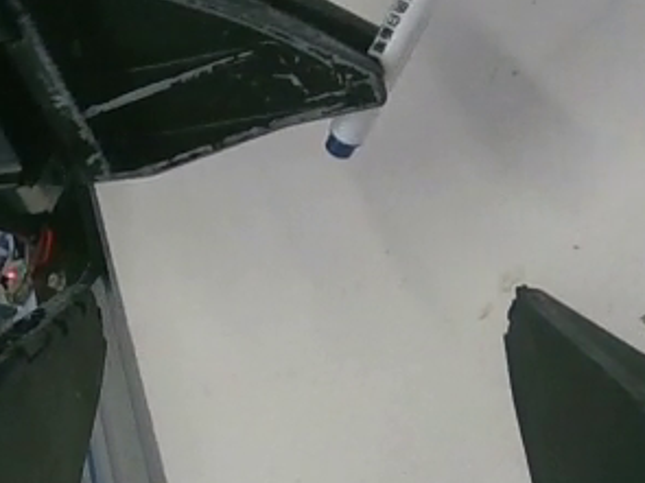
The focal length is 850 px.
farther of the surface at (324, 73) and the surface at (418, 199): the surface at (418, 199)
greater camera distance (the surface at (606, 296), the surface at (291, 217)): the surface at (291, 217)
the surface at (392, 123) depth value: 365 millimeters
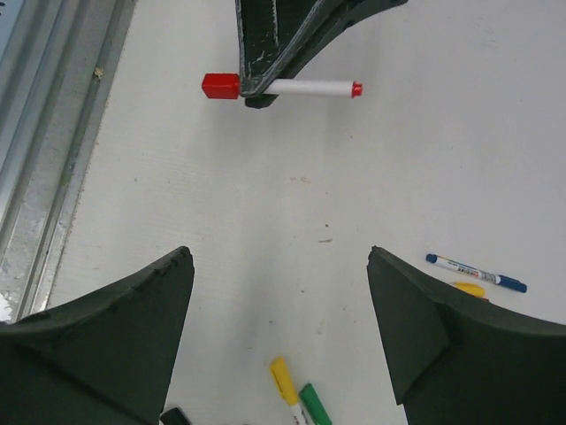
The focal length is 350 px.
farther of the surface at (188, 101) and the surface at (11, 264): the surface at (188, 101)
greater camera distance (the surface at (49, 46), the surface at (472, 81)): the surface at (472, 81)
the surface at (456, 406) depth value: 78 millimeters
